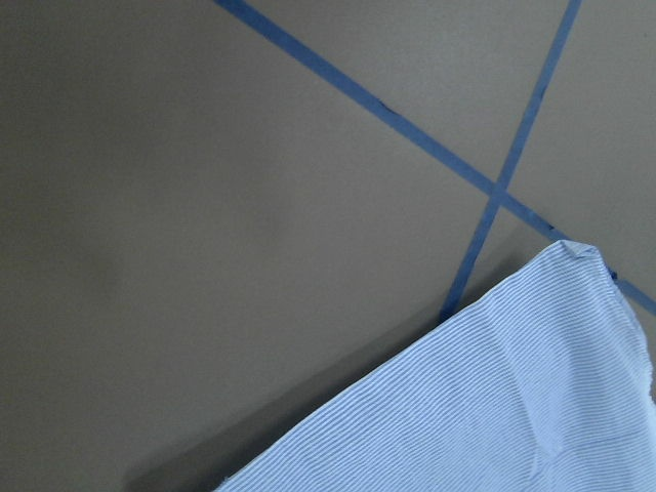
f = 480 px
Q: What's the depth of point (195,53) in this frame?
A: Point (195,53) is at a depth of 23.4 centimetres.
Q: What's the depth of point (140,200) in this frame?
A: Point (140,200) is at a depth of 22.6 centimetres.
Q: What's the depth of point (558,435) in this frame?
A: Point (558,435) is at a depth of 32.1 centimetres.
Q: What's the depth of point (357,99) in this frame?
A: Point (357,99) is at a depth of 26.7 centimetres.
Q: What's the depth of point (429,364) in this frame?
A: Point (429,364) is at a depth of 27.7 centimetres.
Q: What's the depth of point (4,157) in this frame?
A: Point (4,157) is at a depth of 20.5 centimetres.
